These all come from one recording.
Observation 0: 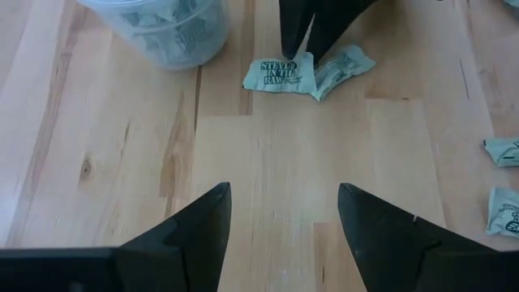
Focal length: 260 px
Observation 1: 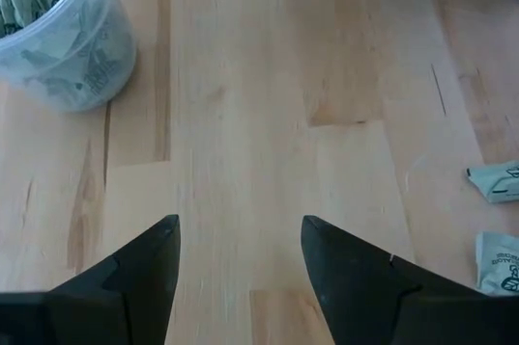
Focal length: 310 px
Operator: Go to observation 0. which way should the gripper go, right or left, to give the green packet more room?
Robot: left
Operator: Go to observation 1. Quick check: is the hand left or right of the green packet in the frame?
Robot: left
